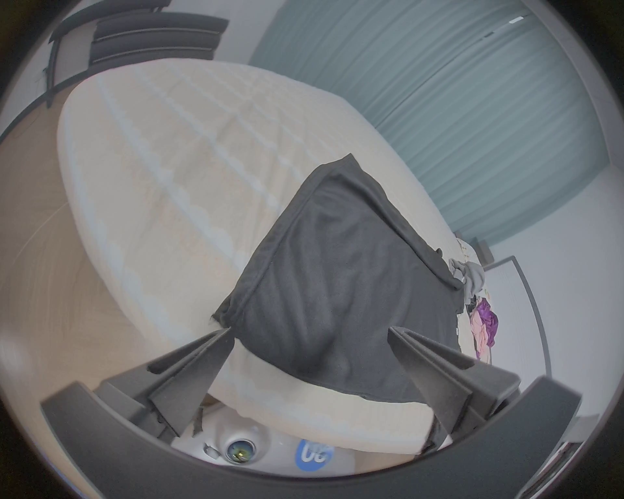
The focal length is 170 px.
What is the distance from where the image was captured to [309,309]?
0.147 m

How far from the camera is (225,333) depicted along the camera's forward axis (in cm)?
8.5

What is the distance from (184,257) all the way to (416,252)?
435 mm

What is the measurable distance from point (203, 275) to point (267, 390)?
4.05 inches

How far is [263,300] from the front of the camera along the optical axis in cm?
12.9

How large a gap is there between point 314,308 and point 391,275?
0.530ft

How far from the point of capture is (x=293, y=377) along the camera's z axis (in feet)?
0.383

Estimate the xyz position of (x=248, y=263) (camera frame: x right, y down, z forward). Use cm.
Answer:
(-5.4, 1.2, 14.0)

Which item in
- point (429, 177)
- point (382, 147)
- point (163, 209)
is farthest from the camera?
point (429, 177)

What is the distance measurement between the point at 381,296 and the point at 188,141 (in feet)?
1.024

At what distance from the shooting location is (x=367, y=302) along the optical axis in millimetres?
196

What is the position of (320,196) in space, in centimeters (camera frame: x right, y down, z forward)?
(1.3, -7.5, 23.1)

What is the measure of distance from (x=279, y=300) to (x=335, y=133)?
1.531 ft

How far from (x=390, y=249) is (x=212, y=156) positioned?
11.83 inches

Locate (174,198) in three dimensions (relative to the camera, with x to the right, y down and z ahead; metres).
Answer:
(-0.121, -0.046, 0.121)

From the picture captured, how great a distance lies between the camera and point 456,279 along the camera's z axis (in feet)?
1.457

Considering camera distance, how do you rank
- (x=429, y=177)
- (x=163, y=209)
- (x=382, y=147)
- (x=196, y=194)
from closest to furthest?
(x=163, y=209) → (x=196, y=194) → (x=382, y=147) → (x=429, y=177)

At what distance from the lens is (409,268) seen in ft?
0.987

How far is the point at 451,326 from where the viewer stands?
36.0 cm

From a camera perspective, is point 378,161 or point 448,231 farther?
point 448,231

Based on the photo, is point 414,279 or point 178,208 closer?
point 178,208

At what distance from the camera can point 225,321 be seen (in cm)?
10.8

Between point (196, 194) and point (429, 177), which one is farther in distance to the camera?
point (429, 177)
